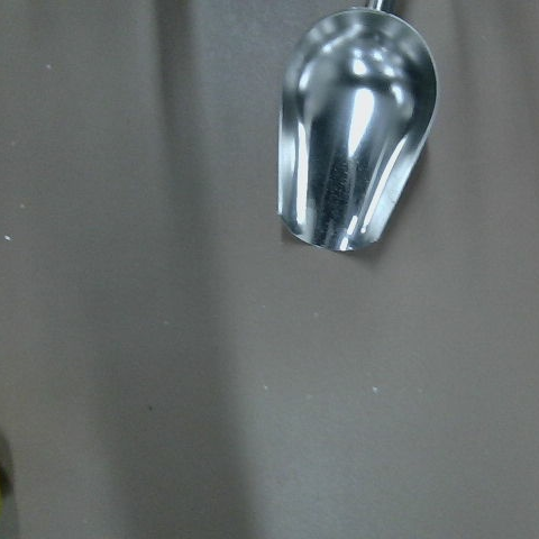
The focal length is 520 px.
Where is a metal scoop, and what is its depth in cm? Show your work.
Position in the image: (359, 96)
Edges: (283, 105), (425, 140)
Apparent span = √((425 − 283)² + (140 − 105)²) = 146 px
Real span ≈ 9.4 cm
Depth = focal length × real span / apparent span = 520 × 9.4 / 146 = 33.5 cm
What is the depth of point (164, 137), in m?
0.354
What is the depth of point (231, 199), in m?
0.355
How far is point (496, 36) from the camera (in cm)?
36.5
